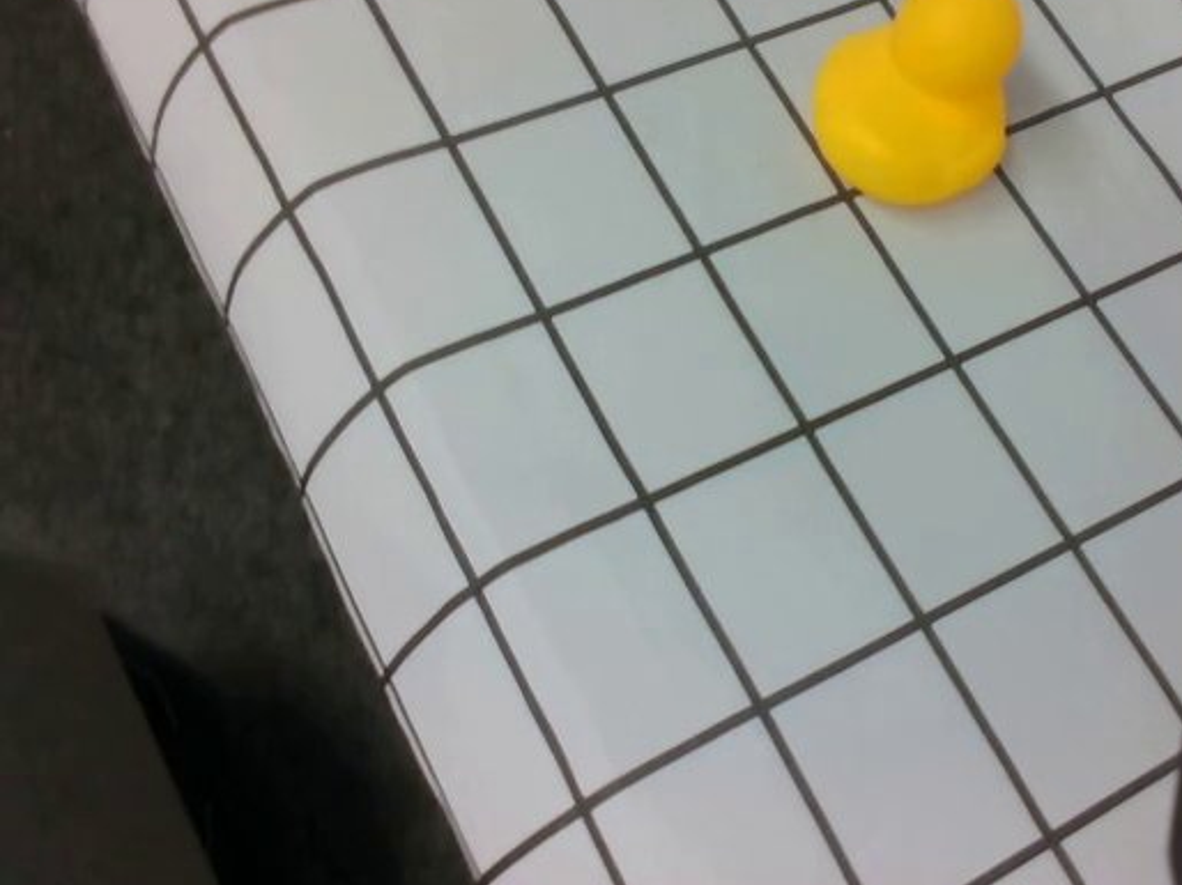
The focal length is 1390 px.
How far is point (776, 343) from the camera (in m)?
0.38
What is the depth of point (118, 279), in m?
1.23
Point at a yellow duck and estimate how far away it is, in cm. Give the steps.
Position in the image: (920, 90)
Edges: (819, 67), (1003, 95)
Size in the image = sqrt((1003 - 819)^2 + (95 - 67)^2) = 186 px
Physical size: about 5.3 cm
Depth = focal length * physical size / size in the image = 1390 * 5.3 / 186 = 39.6 cm
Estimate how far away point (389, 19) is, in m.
0.40
